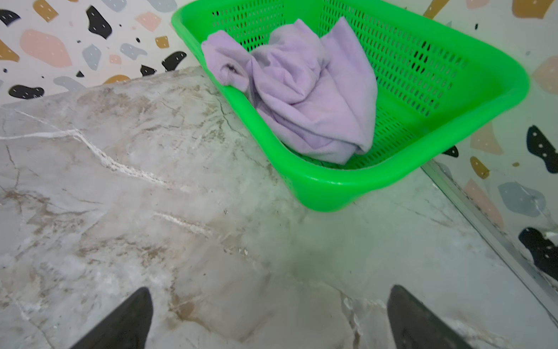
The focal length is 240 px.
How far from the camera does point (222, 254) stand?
0.220m

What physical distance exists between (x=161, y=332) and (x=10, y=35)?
0.458m

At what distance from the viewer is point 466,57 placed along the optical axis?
25.4cm

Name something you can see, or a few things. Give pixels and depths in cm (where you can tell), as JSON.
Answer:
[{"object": "crumpled pale lilac t-shirt", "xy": [307, 95], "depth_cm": 27.5}, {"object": "green mesh basket", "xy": [451, 73]}]

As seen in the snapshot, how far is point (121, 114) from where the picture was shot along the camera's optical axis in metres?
0.344

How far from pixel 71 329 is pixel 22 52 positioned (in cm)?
40.8

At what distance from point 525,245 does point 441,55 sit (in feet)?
0.662

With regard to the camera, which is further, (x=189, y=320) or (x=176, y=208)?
(x=176, y=208)

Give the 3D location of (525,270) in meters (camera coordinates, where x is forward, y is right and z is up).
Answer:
(0.214, 0.208, -0.075)

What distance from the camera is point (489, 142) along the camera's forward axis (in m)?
0.269

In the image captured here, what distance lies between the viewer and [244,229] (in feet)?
0.769

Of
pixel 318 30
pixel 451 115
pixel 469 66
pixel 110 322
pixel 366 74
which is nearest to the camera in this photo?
pixel 110 322

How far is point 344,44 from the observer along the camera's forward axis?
1.151ft

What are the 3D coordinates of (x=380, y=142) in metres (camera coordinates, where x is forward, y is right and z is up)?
(0.296, 0.124, 0.038)

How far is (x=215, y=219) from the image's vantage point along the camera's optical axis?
9.48 inches

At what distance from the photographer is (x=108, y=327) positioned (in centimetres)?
7.2

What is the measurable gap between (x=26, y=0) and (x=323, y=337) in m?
0.532

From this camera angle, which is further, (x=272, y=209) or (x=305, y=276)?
(x=272, y=209)
